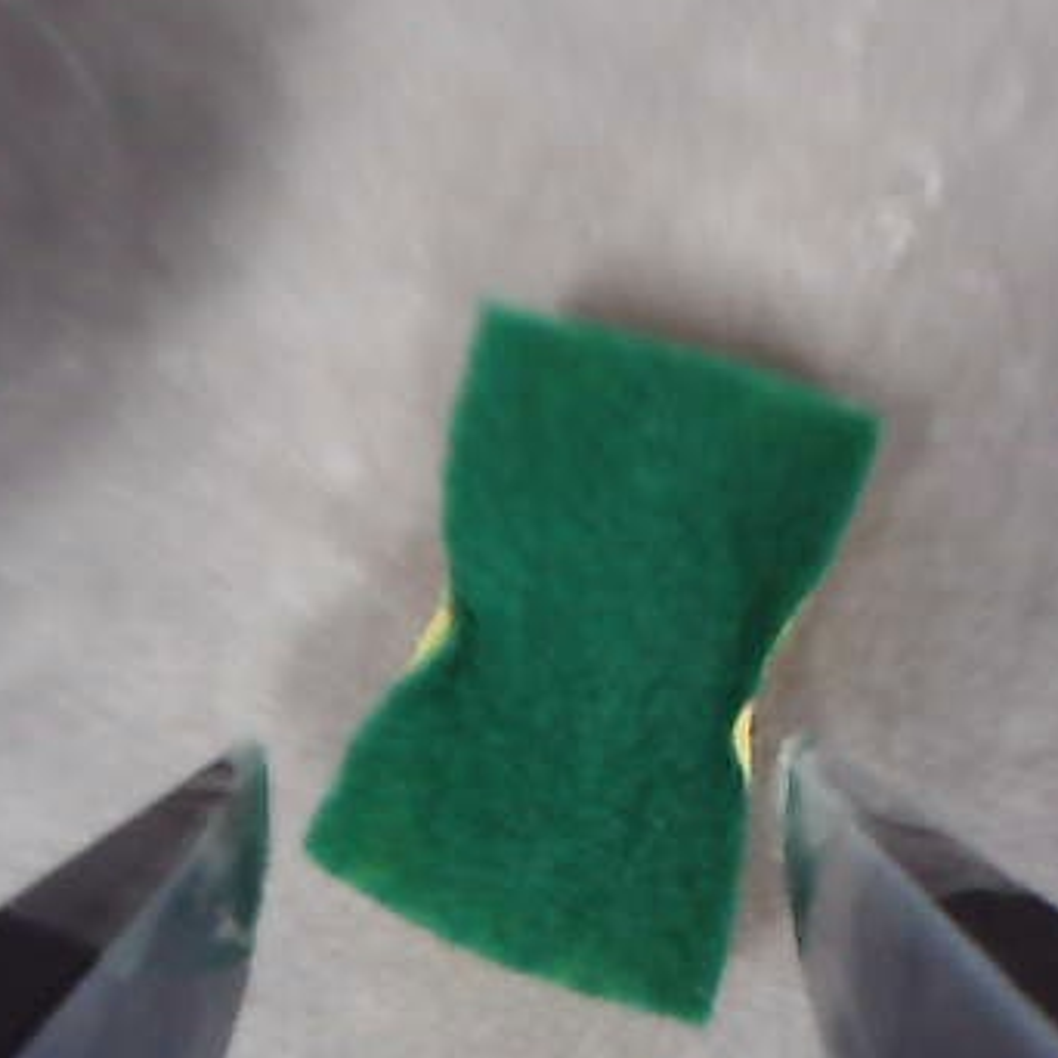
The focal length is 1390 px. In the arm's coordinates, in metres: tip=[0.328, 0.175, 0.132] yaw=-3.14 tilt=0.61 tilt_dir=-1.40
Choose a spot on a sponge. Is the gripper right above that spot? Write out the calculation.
Sponge: pixel (651, 493)
Where the gripper would land: (584, 804)
Gap right in the image ≈ 0.011 m
Gap up in the image ≈ 0.048 m
Image right, in the arm's axes = (cos(yaw), sin(yaw)) = (cos(-3.14), sin(-3.14)) = (-1.000, -0.002)
Image up, in the arm's axes = (-sin(yaw), cos(yaw)) = (0.002, -1.000)
Move = gap right × image right + gap up × image up = 0.011 × (-1.000, -0.002) + 0.048 × (0.002, -1.000) = (-0.011, -0.048) m
Target = tip + move = (0.328, 0.175) + (-0.011, -0.048) = (0.317, 0.127) m
Length of the move = √((-0.011)² + (-0.048)²) = 0.049 m
Lined up (within 0.02 m)? 0.049 ≥ 0.02, so no
